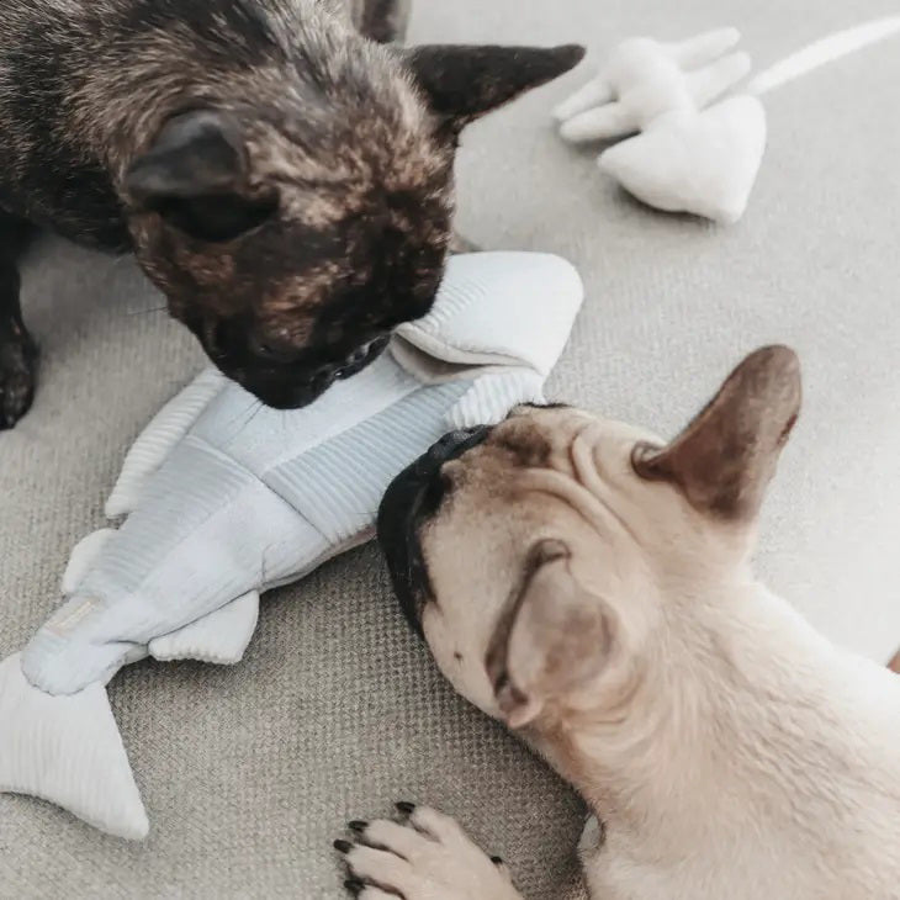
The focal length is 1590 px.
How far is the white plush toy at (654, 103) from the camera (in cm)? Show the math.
Endpoints: (554, 118), (766, 118)
True span ~ 11.4 cm
Span in the image = 766 - 554 = 212 px
Depth = focal length * true span / span in the image = 1590 * 11.4 / 212 = 85.5 cm
